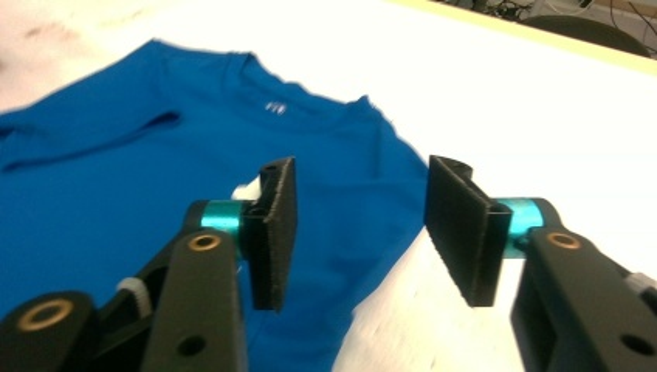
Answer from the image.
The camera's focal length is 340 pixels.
Which is nearer to us in this shot, pixel [462, 104] or the shirt at [116, 172]?
Answer: the shirt at [116, 172]
What's the distance to pixel [30, 135] from the camera position? Measure in m. Round it.
Answer: ~0.24 m
how about pixel [343, 126], is it farther than 0.51 m from the camera
Write 1 for yes and 0 for no.
Answer: 0
